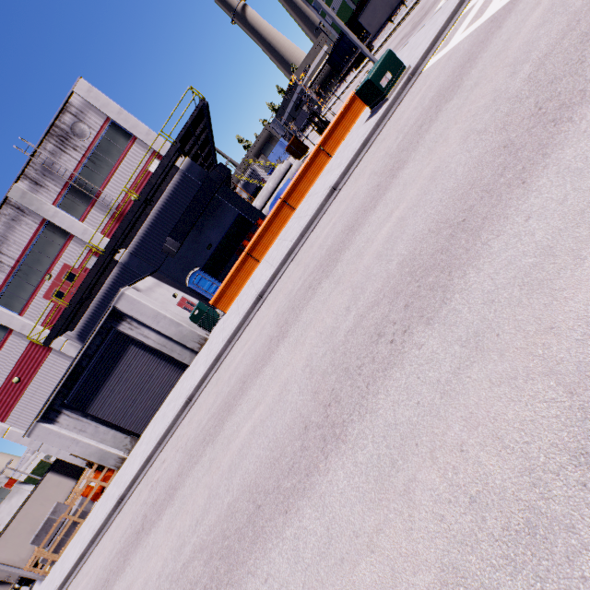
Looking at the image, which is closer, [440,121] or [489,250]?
[489,250]

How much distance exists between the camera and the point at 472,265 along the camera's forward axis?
346 centimetres

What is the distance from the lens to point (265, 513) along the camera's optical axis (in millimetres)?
4098

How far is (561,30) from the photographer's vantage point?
15.2 ft

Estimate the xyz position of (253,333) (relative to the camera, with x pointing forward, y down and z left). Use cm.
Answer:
(997, 129, 142)

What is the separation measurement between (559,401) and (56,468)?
38.1 metres

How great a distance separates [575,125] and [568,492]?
380 cm

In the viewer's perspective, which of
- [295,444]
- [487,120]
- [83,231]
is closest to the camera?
[295,444]

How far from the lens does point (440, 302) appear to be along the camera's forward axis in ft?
11.7

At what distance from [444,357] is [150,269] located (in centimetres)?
2262

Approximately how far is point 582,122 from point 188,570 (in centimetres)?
838

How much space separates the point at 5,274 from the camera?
66.2 feet

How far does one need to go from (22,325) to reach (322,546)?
26.4 m

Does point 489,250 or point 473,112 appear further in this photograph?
point 473,112

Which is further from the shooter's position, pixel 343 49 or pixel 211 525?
pixel 343 49

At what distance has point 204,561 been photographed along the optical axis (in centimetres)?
468

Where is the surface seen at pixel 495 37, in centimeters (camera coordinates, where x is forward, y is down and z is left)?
(675, -590, -459)

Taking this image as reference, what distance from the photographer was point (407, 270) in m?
4.49

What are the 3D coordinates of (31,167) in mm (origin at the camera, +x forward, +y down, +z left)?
(19297, -8352, 17216)

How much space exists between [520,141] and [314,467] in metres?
5.12

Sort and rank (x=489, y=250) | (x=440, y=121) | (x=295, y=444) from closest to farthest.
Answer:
(x=489, y=250), (x=295, y=444), (x=440, y=121)

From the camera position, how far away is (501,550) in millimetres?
1893

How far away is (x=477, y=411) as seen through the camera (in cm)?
249
